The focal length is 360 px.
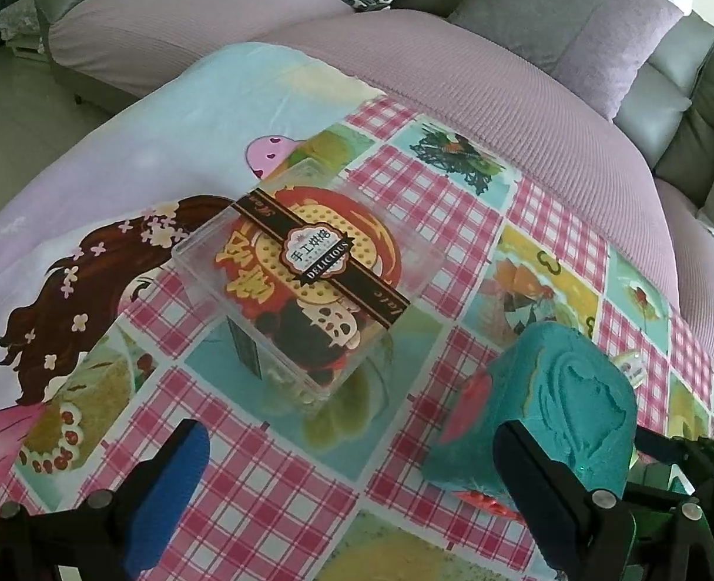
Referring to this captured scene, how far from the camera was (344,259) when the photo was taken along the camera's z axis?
161mm

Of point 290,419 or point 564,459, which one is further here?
point 290,419

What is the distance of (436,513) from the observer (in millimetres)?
169

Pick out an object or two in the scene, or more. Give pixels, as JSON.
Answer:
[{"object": "grey-and-lilac cushion", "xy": [567, 18]}]

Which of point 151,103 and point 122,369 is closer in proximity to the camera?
point 122,369

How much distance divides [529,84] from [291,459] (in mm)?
672

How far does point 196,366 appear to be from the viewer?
181 mm

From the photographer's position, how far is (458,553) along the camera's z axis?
15.8cm

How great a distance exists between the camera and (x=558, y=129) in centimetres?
45.4

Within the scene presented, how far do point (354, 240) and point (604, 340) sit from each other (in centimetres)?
24.5

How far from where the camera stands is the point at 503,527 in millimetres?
170

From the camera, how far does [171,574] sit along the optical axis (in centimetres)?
12.1

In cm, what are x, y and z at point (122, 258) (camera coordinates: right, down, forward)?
(-14.9, -2.4, 19.6)

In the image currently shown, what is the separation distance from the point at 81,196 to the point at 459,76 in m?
0.50

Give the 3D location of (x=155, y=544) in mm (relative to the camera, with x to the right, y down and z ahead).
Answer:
(-49, 60, 60)

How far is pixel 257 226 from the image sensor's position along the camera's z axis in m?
0.16

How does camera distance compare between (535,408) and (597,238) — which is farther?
(597,238)

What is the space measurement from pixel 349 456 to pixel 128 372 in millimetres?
132
